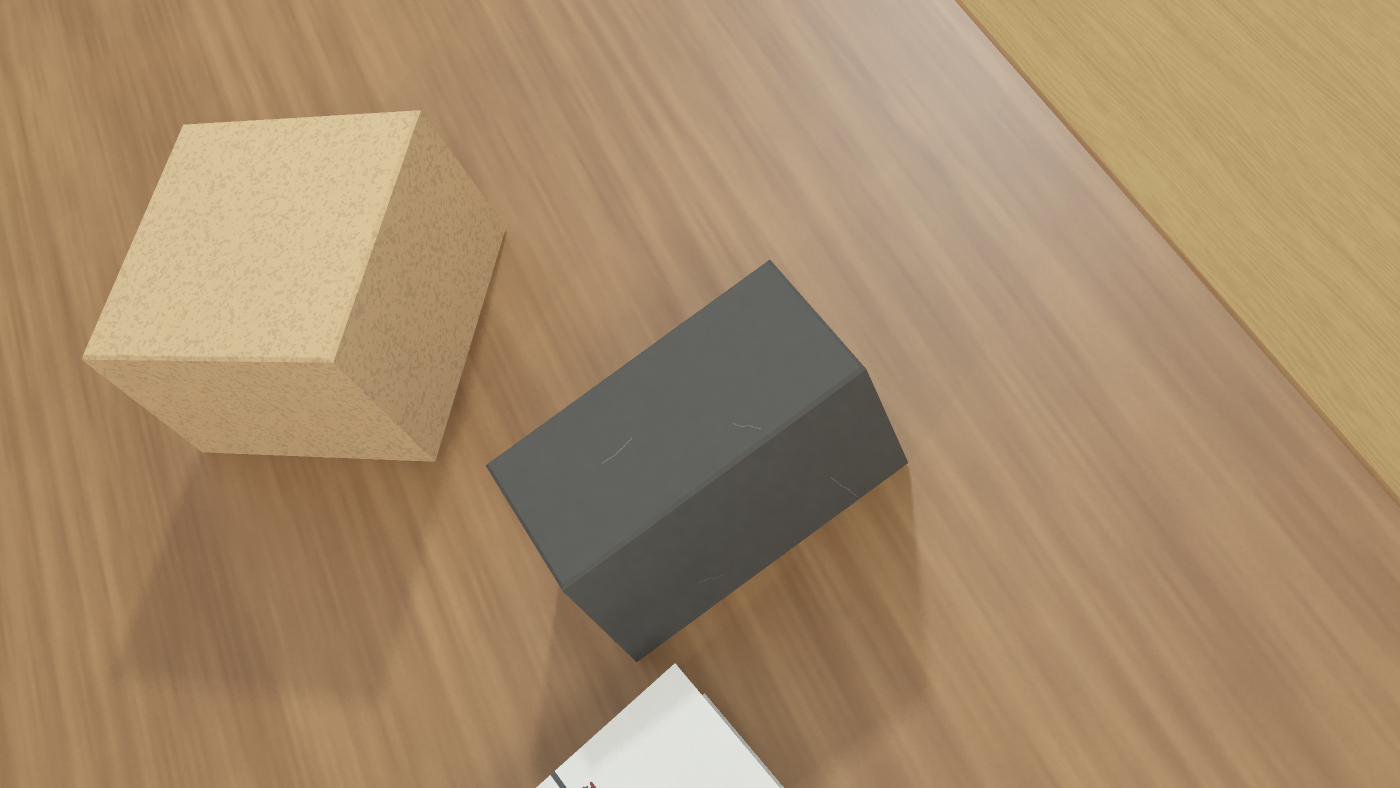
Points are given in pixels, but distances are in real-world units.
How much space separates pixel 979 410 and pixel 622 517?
8.8cm

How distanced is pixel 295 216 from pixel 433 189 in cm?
3.4

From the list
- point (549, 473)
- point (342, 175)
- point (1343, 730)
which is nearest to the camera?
point (1343, 730)

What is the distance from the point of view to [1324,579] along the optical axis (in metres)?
0.290

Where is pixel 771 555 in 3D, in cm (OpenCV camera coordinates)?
(1.6, 3.5, 32.6)

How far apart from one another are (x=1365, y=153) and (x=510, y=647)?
990mm

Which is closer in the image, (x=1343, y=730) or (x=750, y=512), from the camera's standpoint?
(x=1343, y=730)

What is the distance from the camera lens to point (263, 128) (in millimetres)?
378

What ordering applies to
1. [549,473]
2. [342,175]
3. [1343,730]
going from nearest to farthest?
[1343,730] → [549,473] → [342,175]

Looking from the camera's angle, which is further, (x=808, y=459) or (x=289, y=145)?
(x=289, y=145)

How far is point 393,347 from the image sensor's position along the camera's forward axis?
0.354 metres

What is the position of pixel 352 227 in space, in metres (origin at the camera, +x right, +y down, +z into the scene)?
(-0.082, -0.039, 0.350)

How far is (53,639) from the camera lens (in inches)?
15.14

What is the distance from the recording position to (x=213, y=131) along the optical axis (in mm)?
383

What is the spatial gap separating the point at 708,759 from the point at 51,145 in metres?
0.329

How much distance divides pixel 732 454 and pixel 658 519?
0.020 metres

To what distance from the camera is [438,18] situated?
457 mm

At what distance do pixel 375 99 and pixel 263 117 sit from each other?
4.0cm

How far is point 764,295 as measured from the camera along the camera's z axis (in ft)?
1.022

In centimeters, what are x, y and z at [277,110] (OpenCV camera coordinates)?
(-13.1, -8.8, 46.0)

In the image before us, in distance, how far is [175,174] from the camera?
380 mm

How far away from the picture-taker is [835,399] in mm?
297

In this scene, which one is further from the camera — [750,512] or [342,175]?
[342,175]
